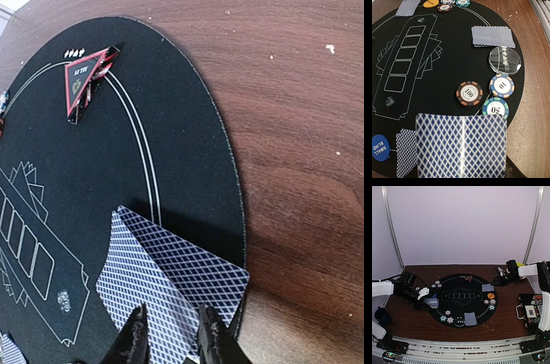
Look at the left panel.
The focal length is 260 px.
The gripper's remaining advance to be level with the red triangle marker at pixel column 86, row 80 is 13.7 cm.
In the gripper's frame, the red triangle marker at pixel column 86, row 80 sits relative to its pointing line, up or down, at 8.5 cm up.
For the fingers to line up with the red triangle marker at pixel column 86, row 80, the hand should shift 6.7 cm left.
